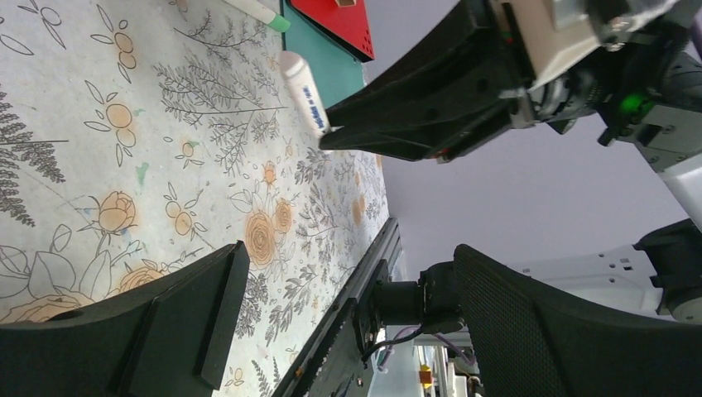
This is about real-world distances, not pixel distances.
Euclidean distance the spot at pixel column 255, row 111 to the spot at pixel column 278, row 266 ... 12 cm
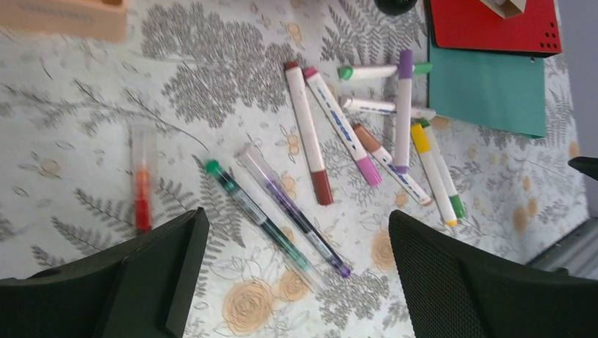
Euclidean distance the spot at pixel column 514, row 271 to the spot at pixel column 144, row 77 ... 22 cm
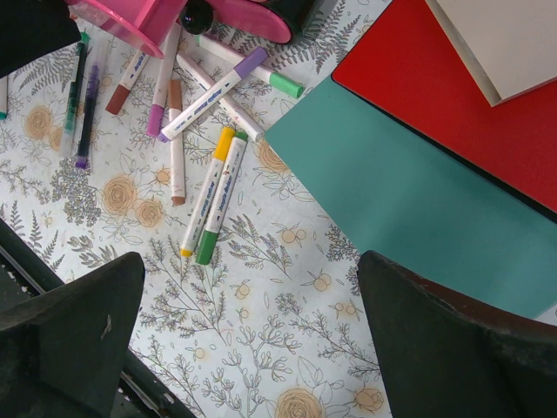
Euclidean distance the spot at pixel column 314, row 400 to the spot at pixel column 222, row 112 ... 26 cm
